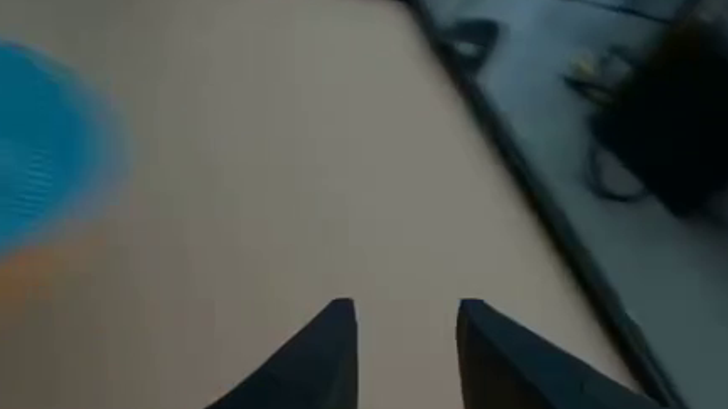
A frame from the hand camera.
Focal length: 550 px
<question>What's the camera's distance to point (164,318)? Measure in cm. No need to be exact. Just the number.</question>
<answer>30</answer>
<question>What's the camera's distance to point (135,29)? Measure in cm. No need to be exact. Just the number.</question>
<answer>45</answer>
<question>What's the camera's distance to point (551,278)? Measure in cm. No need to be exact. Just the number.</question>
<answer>46</answer>
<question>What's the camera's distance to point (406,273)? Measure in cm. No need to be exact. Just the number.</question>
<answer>39</answer>
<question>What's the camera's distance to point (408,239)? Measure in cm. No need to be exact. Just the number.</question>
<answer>42</answer>
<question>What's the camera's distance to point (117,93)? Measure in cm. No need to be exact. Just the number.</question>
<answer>40</answer>
